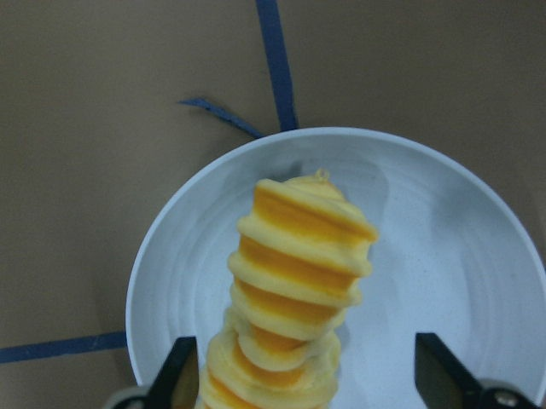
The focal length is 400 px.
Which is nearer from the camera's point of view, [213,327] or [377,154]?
[377,154]

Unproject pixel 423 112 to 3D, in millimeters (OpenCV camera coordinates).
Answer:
(71, -44, 191)

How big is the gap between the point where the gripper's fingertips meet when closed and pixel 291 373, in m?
0.02

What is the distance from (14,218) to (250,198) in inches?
5.64

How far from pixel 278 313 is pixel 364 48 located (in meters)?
0.13

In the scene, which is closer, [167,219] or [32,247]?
[167,219]

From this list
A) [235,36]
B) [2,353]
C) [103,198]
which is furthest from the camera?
[2,353]

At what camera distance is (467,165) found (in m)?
0.19

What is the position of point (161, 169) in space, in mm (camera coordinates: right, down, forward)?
(-61, -19, 214)

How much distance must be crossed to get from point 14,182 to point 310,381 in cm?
19.5

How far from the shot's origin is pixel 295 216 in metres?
0.16

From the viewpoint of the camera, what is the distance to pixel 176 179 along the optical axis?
214 millimetres

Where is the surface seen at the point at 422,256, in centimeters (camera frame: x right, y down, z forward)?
(7.4, 2.6, 20.0)

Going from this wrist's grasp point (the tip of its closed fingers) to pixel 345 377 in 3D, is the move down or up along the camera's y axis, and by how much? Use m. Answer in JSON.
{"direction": "down", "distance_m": 0.037}

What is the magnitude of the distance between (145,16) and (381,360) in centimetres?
21.7

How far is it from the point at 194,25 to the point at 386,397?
0.22m

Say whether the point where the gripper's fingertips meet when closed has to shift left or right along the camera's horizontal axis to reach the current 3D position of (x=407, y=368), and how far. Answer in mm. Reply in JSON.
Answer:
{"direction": "right", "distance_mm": 59}

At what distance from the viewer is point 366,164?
185 millimetres

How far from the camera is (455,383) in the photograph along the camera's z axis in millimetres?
121

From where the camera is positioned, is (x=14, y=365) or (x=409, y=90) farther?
(x=14, y=365)

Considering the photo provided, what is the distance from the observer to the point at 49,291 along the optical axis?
236mm

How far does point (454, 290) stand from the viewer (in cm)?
20.0

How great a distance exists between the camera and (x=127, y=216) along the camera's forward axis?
0.726ft

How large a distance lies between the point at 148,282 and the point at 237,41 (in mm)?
129

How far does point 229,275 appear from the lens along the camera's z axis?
21.5 cm

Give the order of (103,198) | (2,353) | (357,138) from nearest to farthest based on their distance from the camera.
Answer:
(357,138) < (103,198) < (2,353)

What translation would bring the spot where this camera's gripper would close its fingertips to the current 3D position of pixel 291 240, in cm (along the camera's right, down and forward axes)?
(-0.5, -4.3, 0.3)
